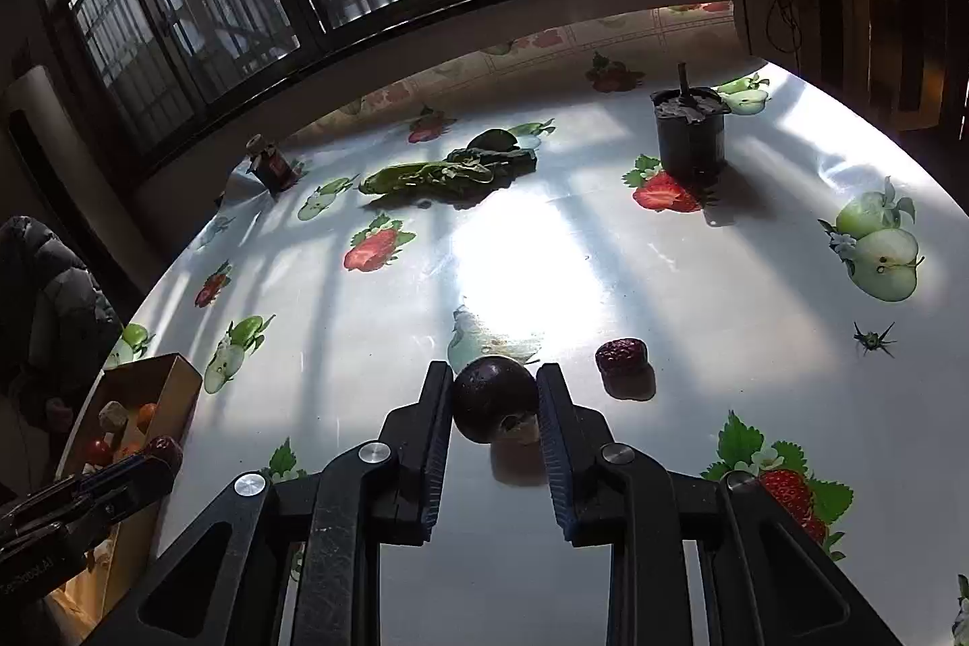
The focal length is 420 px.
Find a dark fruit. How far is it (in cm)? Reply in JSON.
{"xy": [494, 395], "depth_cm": 11.2}
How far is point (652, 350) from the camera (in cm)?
20.9
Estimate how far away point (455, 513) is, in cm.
17.6
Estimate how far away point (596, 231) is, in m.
0.29
